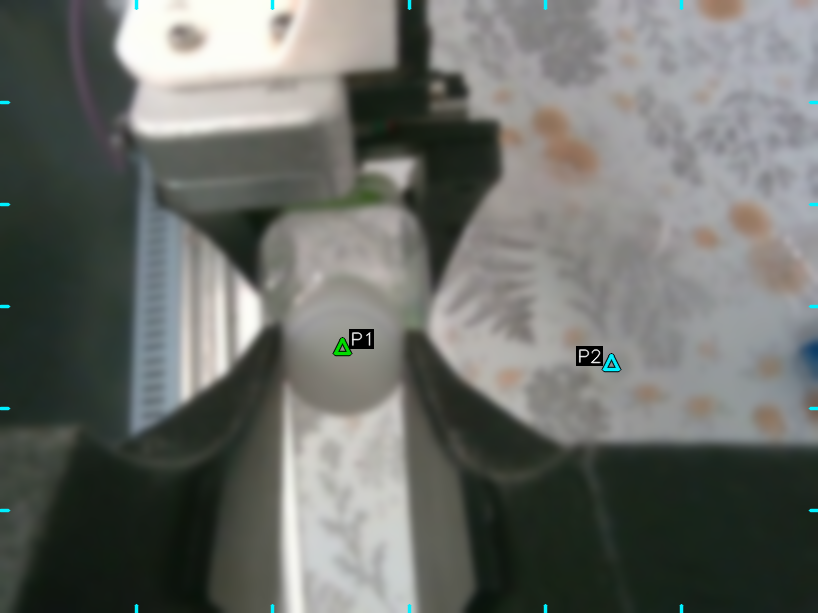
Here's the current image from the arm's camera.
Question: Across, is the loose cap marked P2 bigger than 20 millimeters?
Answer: yes

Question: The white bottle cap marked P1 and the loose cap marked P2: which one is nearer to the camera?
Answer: the white bottle cap

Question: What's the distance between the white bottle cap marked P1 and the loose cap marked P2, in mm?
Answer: approx. 331 millimeters

